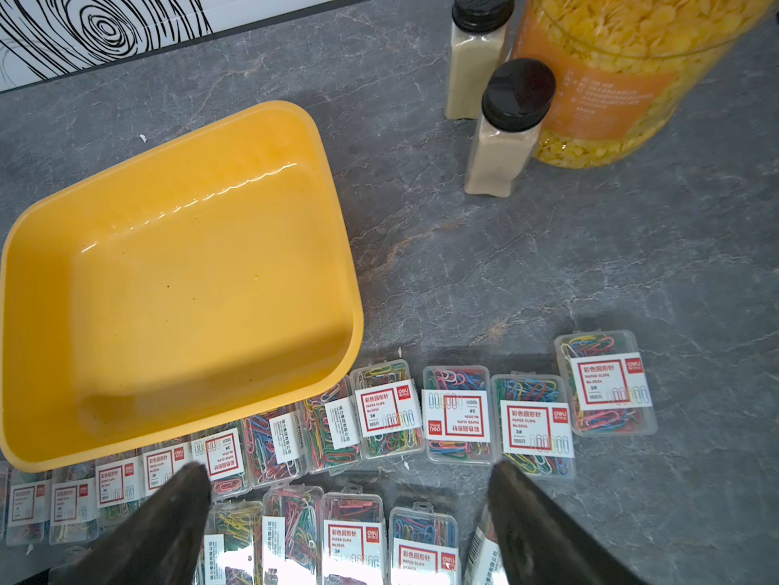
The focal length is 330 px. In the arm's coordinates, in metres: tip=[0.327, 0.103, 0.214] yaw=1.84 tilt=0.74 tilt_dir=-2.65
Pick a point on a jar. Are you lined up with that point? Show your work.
Jar: pixel (629, 53)
Going straight down, the gripper lands at: (394, 417)
Offset right in the image ≈ 0.149 m
Offset up in the image ≈ 0.198 m
Image right, in the arm's axes = (cos(yaw), sin(yaw)) = (cos(1.84), sin(1.84)) = (-0.266, 0.964)
Image up, in the arm's axes = (-sin(yaw), cos(yaw)) = (-0.964, -0.266)
Move = offset right × image right + offset up × image up = 0.149 × (-0.266, 0.964) + 0.198 × (-0.964, -0.266) = (-0.231, 0.091) m
New position = tip + move = (0.327, 0.103) + (-0.231, 0.091) = (0.096, 0.194) m
Distance to move = √((-0.231)² + 0.091²) = 0.248 m
Lined up (within 0.02 m)? 0.248 ≥ 0.02, so no
